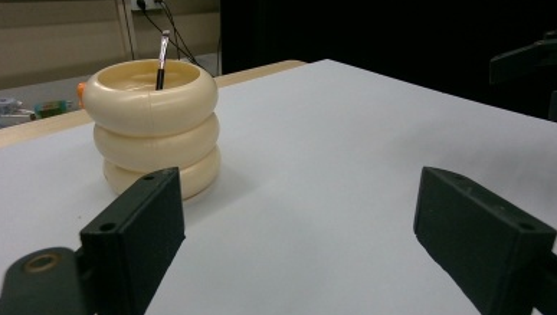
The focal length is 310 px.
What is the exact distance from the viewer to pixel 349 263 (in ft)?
0.743

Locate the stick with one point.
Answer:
(163, 59)

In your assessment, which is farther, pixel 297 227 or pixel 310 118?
pixel 310 118

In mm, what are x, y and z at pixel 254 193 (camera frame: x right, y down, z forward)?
(-22, 33, 288)

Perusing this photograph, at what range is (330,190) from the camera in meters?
0.298

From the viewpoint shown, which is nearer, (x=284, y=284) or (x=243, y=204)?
(x=284, y=284)

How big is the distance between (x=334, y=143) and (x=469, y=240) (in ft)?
0.993

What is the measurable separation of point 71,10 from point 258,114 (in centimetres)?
141.9

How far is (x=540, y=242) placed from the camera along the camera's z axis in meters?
0.065

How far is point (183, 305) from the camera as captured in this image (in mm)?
190

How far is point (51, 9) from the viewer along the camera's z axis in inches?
52.02

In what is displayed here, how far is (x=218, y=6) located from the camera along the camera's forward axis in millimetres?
1825

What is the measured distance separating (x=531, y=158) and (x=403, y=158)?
0.518 feet

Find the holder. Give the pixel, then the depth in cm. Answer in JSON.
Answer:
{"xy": [151, 125], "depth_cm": 22.1}

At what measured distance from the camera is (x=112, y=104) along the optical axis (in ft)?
0.708

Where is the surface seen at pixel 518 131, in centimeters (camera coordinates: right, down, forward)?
(32.7, -3.5, 42.6)

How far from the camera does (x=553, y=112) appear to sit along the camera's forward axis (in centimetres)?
23.0

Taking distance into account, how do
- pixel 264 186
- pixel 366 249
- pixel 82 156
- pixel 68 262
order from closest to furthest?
pixel 68 262 → pixel 366 249 → pixel 264 186 → pixel 82 156

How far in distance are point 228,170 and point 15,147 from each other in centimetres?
23.2
